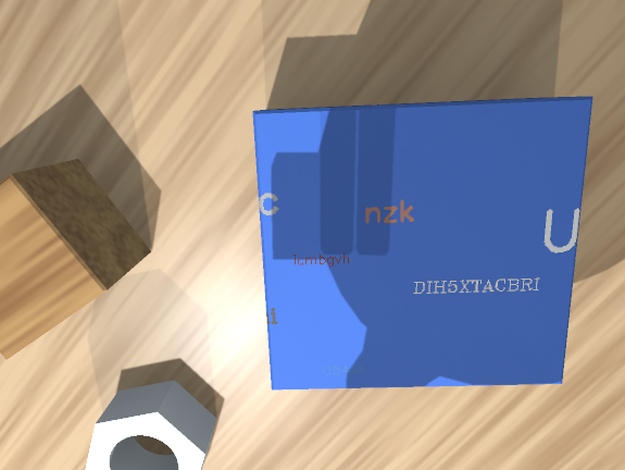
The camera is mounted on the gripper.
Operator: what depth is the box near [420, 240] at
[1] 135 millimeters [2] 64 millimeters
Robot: [1] 135 millimeters
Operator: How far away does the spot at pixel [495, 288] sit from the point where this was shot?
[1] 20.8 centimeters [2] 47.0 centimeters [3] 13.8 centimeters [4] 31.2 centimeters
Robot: [3] 13.8 centimeters
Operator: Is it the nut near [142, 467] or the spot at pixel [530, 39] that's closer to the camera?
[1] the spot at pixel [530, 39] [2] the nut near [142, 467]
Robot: [1] the spot at pixel [530, 39]
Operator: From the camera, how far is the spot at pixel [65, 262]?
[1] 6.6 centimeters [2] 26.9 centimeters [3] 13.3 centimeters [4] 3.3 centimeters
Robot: [3] 13.3 centimeters
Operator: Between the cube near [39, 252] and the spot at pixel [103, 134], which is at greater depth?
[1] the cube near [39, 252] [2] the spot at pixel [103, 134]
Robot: [2] the spot at pixel [103, 134]
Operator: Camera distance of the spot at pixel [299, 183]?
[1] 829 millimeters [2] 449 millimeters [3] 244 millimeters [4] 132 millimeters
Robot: [4] 132 millimeters
